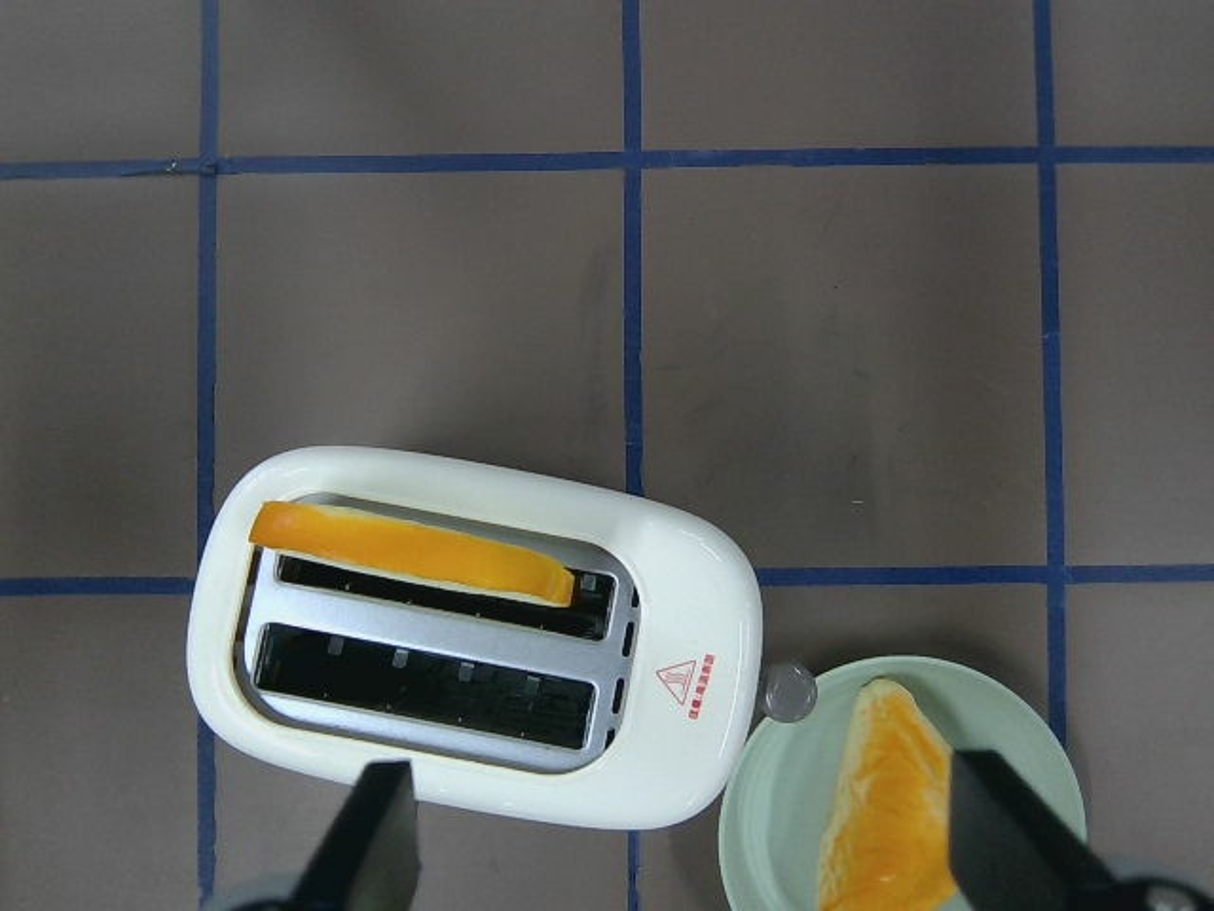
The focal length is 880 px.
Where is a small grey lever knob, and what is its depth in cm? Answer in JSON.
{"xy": [786, 693], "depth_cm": 35.3}
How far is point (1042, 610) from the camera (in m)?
0.496
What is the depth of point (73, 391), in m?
0.500
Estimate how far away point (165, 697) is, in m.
0.498
